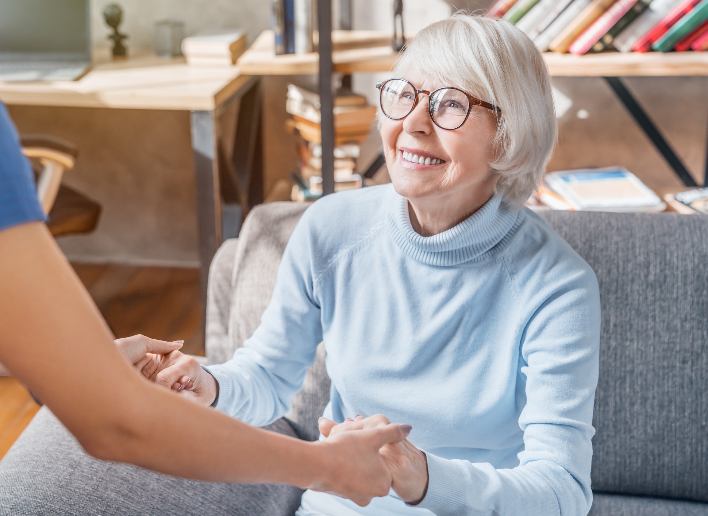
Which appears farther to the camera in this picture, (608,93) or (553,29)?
(608,93)

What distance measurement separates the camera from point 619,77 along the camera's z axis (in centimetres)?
253

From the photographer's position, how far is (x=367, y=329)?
1083 millimetres

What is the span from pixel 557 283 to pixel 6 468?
2.82 feet

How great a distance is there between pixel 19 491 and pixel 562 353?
2.56 feet

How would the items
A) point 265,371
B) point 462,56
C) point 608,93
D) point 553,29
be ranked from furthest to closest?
point 608,93
point 553,29
point 265,371
point 462,56

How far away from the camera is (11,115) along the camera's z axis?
2711mm

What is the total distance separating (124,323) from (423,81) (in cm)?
191

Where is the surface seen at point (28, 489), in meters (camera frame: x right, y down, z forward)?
(-0.46, 0.33, 0.98)

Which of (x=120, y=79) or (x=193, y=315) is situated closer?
(x=120, y=79)

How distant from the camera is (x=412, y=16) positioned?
8.30ft

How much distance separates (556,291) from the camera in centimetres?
98

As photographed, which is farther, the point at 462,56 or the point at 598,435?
the point at 598,435

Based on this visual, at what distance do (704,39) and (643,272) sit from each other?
43.4 inches

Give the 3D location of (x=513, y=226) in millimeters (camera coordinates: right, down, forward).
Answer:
(241, -47, 1055)

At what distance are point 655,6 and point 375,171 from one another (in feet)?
3.68

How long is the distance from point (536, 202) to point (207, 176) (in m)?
0.99

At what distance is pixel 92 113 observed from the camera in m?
2.81

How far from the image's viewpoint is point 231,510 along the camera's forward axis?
3.50 feet

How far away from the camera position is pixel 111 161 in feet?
9.45

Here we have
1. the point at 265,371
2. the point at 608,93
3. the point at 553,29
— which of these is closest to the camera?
the point at 265,371

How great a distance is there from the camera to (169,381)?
0.93m

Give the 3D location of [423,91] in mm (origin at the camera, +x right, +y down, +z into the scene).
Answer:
(99, -237, 994)
